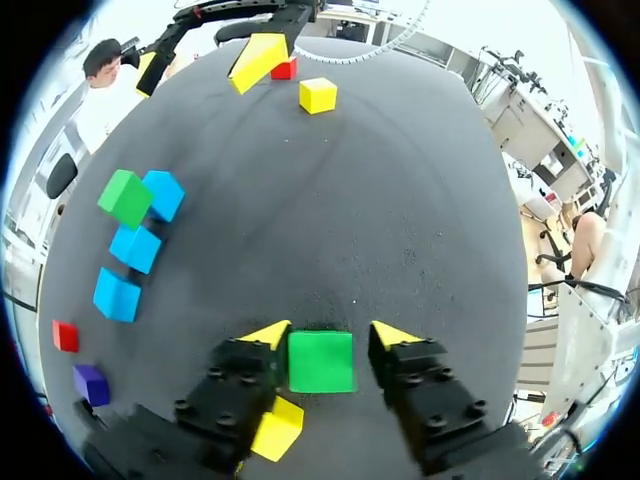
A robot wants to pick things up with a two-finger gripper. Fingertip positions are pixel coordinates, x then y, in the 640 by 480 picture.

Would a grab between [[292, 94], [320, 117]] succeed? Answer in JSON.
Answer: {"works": true}

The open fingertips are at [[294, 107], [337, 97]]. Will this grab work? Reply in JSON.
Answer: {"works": true}

